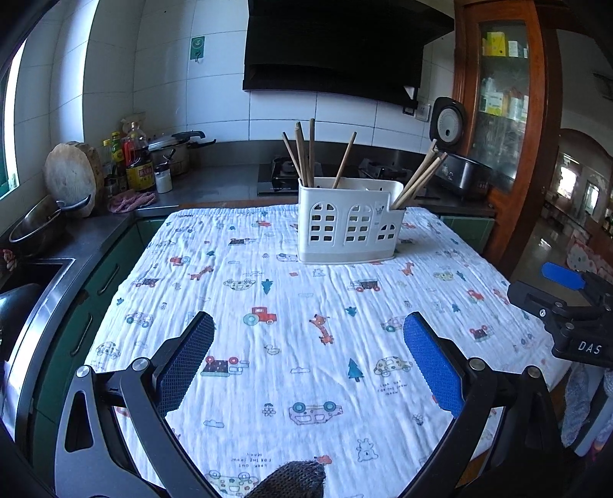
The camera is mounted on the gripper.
[INFO] camera depth of the white plastic utensil holder located at <347, 224>: 39.2 centimeters
[INFO] depth reading for the point at <228, 112>: 97.7 centimeters
[INFO] the point at <190, 412> distance to camera: 18.1 centimeters
[INFO] Distance (the point at <190, 412>, the white plastic utensil holder located at <347, 224>): 35.4 centimeters
[INFO] nearest to cam (the point at <444, 193>|the point at <367, 130>): the point at <444, 193>
[INFO] the point at <310, 361> depth from viewpoint: 25.9 centimeters
[INFO] distance from camera to the point at <479, 298>: 35.3 centimeters
